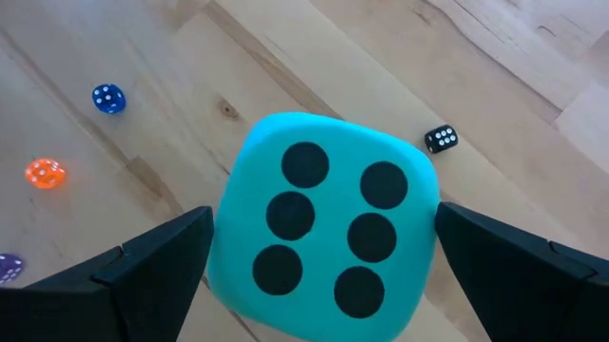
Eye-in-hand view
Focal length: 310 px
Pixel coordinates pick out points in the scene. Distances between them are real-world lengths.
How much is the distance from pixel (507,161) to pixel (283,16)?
17.3 centimeters

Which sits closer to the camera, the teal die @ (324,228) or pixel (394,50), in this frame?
the teal die @ (324,228)

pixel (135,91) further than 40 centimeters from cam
no

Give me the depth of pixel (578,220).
18.3 centimeters

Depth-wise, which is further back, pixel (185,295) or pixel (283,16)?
pixel (283,16)

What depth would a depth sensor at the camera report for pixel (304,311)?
10.5 centimeters

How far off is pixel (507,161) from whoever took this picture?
19.0 centimeters

